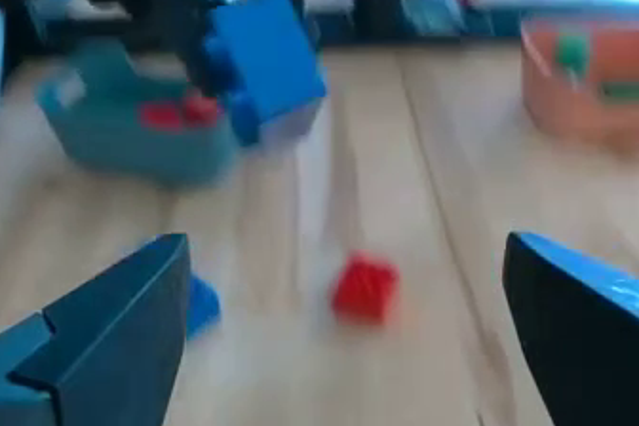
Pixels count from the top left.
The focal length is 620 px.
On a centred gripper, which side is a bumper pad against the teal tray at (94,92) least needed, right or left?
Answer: right
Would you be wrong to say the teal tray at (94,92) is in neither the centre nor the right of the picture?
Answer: no
